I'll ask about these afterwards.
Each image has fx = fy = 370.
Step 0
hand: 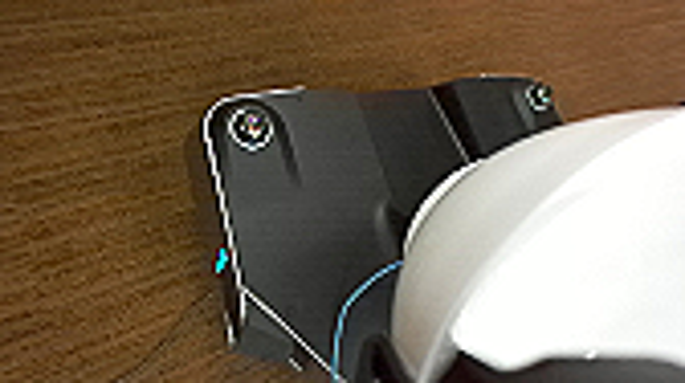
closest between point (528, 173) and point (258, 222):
Point (528, 173)
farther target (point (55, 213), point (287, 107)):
Point (55, 213)
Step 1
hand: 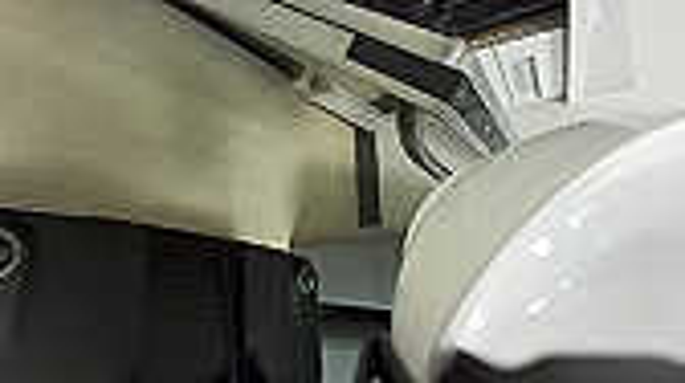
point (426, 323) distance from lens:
195 mm
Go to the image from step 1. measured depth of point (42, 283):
411 mm
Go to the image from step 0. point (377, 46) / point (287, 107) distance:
535 mm
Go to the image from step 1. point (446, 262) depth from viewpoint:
211 mm
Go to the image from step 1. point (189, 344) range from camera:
569 mm
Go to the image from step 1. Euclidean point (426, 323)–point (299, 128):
1168 mm
